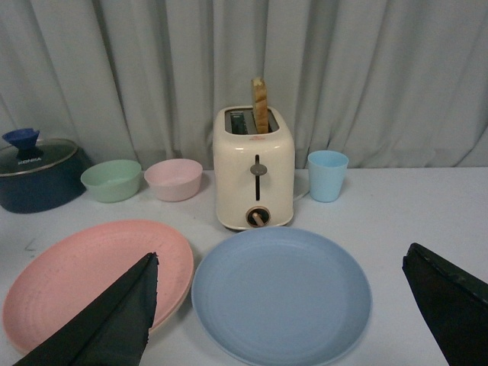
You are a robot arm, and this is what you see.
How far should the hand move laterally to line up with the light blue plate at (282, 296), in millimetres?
It's 42 millimetres right.

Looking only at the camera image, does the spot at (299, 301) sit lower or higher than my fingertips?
The spot at (299, 301) is lower in the camera image.

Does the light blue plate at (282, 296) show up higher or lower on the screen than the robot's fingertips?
The light blue plate at (282, 296) is lower in the frame.

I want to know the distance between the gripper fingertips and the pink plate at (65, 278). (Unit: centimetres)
Around 43.1 centimetres, I'd say.

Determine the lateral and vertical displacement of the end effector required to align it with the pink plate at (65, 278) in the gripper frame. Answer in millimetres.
The gripper should go 262 millimetres left and 257 millimetres down.

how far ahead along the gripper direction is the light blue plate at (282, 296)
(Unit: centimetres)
19.6 centimetres.

